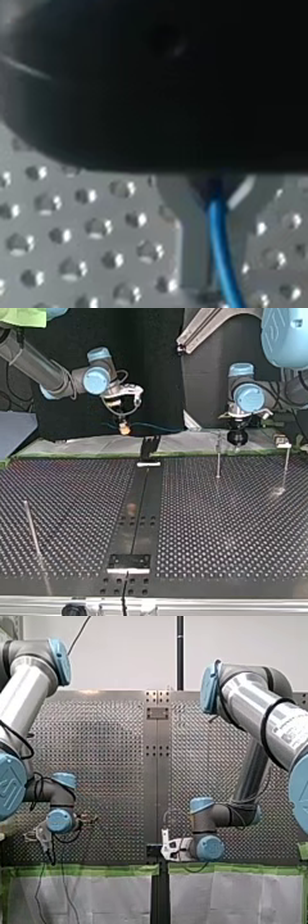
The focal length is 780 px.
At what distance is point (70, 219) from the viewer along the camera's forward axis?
272mm

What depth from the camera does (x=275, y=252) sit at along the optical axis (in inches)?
11.01

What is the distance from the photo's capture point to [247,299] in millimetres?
264

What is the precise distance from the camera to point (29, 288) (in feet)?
0.825

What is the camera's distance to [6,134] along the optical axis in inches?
11.45

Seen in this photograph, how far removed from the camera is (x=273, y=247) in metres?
0.280

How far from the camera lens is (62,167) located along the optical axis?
28.6cm

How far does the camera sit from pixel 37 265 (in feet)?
0.845

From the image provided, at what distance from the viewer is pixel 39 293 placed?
251mm
